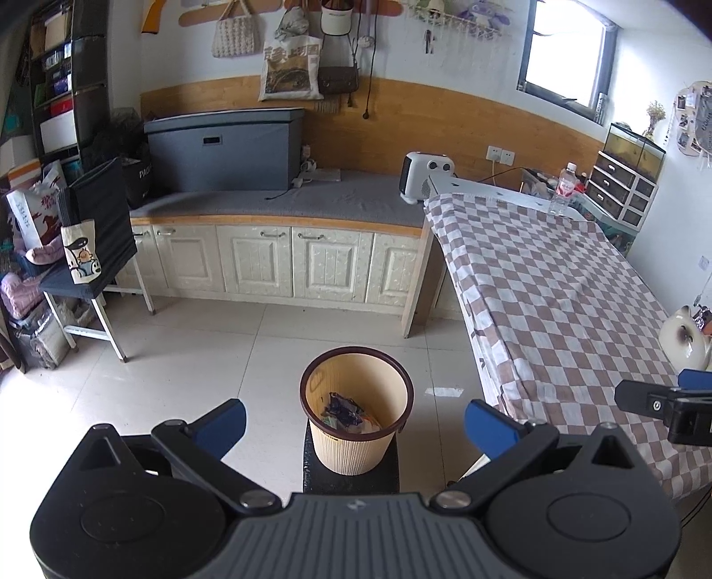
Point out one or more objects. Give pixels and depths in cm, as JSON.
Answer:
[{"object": "bin", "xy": [356, 411], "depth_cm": 84.0}]

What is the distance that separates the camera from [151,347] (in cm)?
134.0

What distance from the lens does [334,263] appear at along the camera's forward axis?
1.439m

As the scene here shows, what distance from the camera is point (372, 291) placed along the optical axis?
154.6 cm

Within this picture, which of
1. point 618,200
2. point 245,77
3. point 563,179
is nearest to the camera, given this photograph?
point 563,179

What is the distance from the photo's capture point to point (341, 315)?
1610mm

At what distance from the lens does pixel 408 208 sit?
136.1 cm

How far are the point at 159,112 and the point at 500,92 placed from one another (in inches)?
74.19

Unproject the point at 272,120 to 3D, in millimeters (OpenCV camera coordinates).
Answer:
(-349, -861, 1173)

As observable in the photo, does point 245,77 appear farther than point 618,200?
Yes

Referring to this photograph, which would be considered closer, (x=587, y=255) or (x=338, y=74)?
(x=587, y=255)

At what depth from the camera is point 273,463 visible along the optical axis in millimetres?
1038

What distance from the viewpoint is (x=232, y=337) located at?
4.708 ft

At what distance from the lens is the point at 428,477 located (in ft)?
3.441

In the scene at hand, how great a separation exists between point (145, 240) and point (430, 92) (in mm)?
1593

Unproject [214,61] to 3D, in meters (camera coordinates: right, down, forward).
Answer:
(-0.734, -1.377, 1.210)

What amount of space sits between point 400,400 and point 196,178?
1344 mm

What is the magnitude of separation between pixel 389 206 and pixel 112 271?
3.952ft
